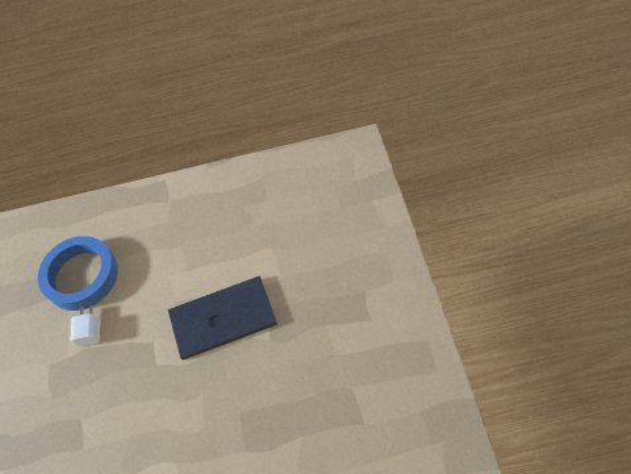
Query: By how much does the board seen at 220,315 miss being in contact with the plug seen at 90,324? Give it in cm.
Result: Approx. 9.3 centimeters
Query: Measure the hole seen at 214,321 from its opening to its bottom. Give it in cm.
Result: Approx. 0.3 centimeters
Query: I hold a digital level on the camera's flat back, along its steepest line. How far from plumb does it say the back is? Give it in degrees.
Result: Approx. 58°
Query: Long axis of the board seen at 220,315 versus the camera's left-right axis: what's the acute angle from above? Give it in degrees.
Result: Approx. 20°
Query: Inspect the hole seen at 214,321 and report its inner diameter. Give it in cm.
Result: Approx. 1.7 centimeters
